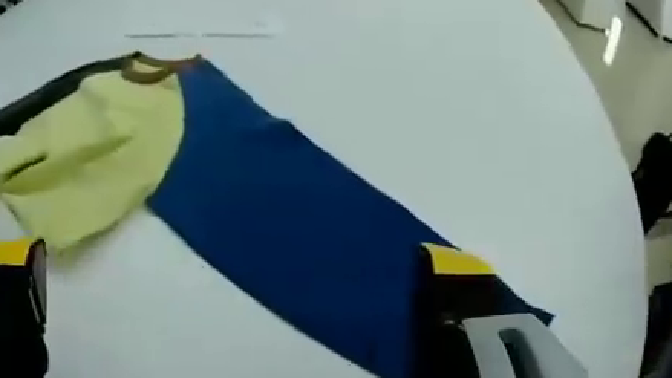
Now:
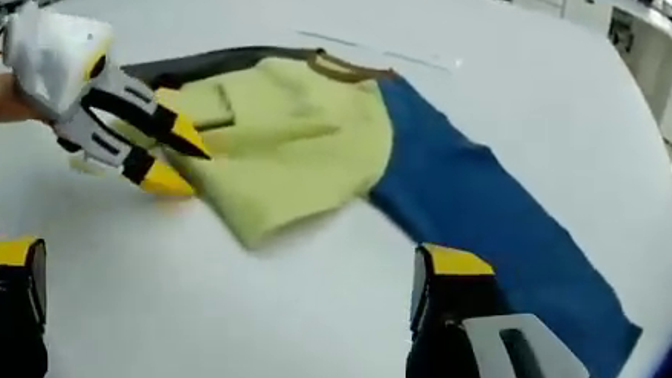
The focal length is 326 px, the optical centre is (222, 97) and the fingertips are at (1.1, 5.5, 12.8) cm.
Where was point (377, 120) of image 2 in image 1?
[171, 117]
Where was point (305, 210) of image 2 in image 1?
[86, 231]
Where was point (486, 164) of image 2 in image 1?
[286, 140]
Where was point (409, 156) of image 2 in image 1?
[195, 151]
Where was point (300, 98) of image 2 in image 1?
[102, 114]
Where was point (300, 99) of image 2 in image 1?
[102, 115]
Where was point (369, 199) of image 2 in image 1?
[147, 207]
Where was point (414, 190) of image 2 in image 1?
[192, 189]
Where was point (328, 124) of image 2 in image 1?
[120, 135]
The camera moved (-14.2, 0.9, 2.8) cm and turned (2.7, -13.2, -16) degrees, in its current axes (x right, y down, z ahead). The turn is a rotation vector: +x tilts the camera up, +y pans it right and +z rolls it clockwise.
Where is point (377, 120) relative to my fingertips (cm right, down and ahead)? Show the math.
In image 1: (171, 117)
Lens distortion: too large to triangulate
Depth ≈ 30.4 cm
Right of the camera ≈ 15.8 cm
Down from the camera ≈ 2.3 cm
Offset = (right, down, depth) - fingertips = (15.8, 2.3, 30.4) - (1.1, 5.5, 12.8) = (14.7, -3.2, 17.6) cm
Would the fingertips close on that exact spot? no
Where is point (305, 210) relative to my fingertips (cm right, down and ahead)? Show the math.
In image 1: (86, 231)
Lens distortion: too large to triangulate
Depth ≈ 22.8 cm
Right of the camera ≈ 6.2 cm
Down from the camera ≈ 8.5 cm
Offset = (right, down, depth) - fingertips = (6.2, 8.5, 22.8) - (1.1, 5.5, 12.8) = (5.1, 3.0, 10.0) cm
Would the fingertips close on that exact spot? no
